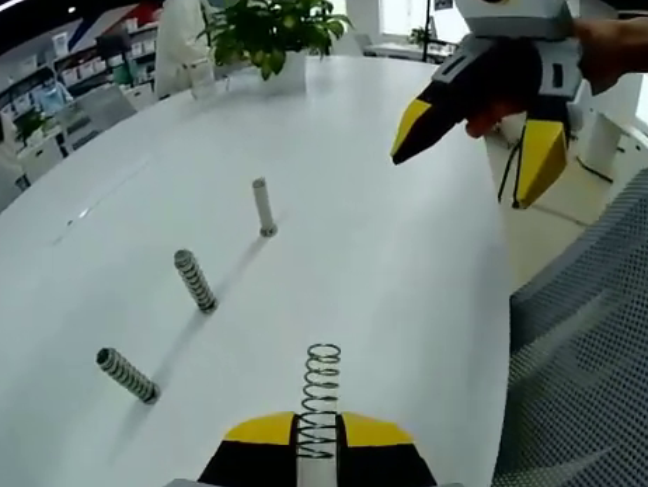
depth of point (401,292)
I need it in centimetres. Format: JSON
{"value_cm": 22.6}

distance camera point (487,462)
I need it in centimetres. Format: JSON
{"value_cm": 12.2}

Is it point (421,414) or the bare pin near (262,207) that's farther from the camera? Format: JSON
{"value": "bare pin near (262,207)"}

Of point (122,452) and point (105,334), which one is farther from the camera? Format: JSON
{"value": "point (105,334)"}

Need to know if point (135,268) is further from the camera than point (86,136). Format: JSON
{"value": false}

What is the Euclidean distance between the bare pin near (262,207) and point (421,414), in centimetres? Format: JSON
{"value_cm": 21.2}

